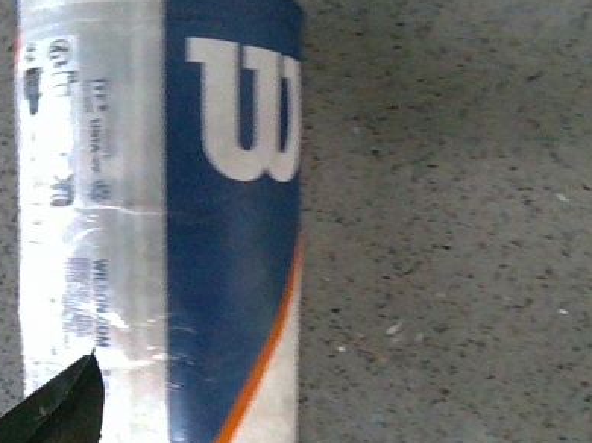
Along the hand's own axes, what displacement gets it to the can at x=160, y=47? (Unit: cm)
Measured from the fingertips in the tool frame, the can at x=160, y=47 lies 3.5cm left, 4.2cm up and 5.1cm forward.
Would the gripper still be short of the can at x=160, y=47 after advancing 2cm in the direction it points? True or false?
True
